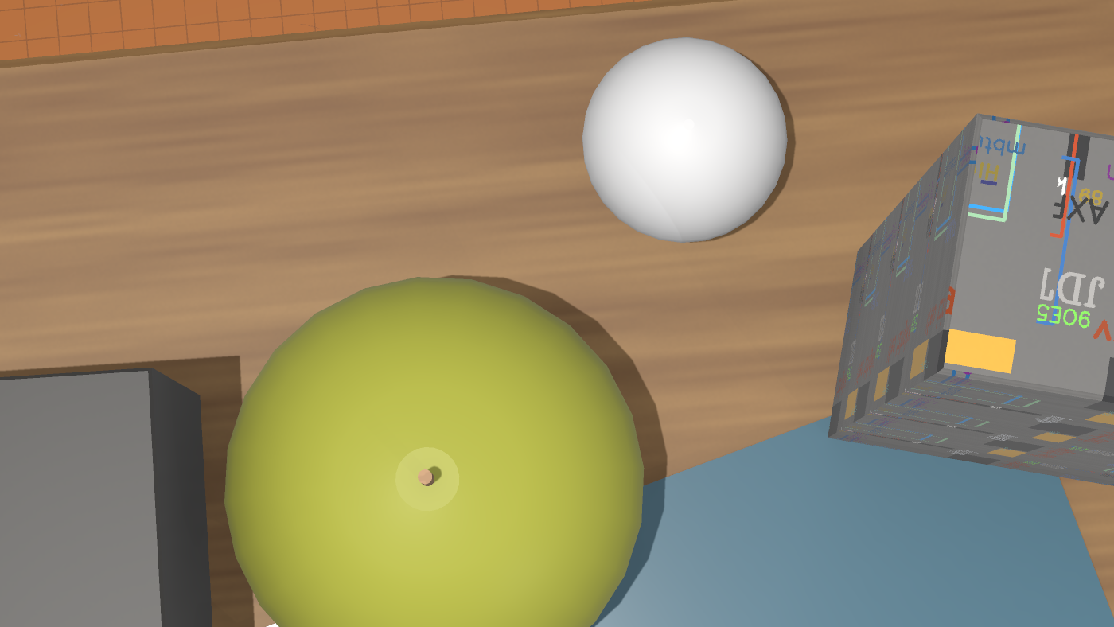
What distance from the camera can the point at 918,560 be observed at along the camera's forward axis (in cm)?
61.9

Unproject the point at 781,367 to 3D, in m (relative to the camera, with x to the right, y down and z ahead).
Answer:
(0.045, 0.011, 0.624)

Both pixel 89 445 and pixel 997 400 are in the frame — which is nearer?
pixel 997 400

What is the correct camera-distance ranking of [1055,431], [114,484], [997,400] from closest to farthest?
[997,400] < [1055,431] < [114,484]

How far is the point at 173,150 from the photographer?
628mm

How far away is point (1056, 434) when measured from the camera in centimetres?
51.5

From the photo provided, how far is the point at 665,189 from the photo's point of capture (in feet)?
1.94

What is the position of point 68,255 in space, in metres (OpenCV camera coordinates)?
(-0.098, -0.012, 0.626)

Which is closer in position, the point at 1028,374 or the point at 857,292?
the point at 1028,374

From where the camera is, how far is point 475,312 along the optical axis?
0.56 m

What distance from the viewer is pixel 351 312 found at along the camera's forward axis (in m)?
0.57

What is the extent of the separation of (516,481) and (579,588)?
0.03m

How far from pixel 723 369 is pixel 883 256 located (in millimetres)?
71

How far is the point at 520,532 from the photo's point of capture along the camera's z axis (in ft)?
1.81

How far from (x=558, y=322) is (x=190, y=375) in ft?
0.29

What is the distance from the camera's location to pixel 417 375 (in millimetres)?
553

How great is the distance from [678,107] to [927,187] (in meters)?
0.10
